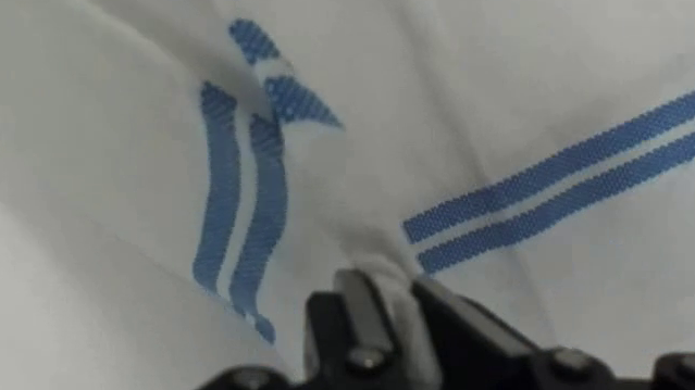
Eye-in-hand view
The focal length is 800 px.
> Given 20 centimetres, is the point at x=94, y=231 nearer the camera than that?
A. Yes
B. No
B
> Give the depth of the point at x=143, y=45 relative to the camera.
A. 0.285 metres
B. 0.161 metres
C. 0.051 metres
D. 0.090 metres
A
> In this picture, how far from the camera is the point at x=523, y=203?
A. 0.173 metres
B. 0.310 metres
B
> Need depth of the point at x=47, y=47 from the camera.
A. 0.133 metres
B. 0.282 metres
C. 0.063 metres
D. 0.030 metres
B
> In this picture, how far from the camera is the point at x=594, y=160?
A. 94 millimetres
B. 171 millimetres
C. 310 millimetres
C
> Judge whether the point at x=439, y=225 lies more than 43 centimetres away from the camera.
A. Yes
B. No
B
